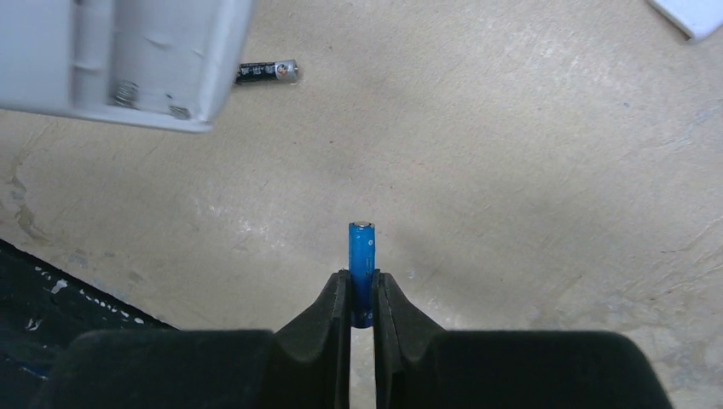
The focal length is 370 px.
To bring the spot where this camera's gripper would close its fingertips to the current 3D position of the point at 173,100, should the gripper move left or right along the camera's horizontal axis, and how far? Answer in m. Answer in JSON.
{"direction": "left", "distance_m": 0.047}

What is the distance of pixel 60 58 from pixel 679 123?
24.3 cm

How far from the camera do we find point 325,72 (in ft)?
0.634

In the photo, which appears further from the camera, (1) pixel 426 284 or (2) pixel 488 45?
(1) pixel 426 284

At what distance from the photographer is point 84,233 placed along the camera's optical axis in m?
0.218

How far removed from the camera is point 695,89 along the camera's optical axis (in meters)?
0.180

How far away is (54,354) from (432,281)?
237 millimetres

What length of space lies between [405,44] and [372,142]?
5.2 centimetres

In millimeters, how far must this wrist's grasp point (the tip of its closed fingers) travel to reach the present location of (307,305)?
78

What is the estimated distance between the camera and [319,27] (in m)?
0.190

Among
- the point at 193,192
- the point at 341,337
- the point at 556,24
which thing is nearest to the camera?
the point at 341,337

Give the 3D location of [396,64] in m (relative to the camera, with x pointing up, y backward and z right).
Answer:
(0.075, -0.190, 0.014)

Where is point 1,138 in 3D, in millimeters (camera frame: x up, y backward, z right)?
(41, -213, -214)

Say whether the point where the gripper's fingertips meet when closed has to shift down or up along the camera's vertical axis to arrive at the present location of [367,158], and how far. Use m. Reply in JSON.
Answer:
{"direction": "up", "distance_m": 0.053}

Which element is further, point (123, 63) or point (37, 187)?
point (37, 187)

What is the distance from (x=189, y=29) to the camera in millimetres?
85

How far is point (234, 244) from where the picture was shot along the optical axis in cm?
21.1

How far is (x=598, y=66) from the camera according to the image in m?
0.182

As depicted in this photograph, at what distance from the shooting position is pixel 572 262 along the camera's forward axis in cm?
19.7

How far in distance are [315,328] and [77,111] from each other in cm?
6.9

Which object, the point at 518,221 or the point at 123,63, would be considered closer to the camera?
the point at 123,63

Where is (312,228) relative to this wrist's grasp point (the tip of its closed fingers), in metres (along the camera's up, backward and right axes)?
(0.016, -0.058, -0.029)

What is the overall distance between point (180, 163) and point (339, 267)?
107mm

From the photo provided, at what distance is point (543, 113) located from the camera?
18.8 cm

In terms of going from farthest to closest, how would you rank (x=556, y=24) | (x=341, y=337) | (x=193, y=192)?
(x=193, y=192), (x=556, y=24), (x=341, y=337)

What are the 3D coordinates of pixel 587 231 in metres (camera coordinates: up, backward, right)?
(-0.011, -0.194, 0.115)

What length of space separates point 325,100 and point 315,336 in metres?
0.144
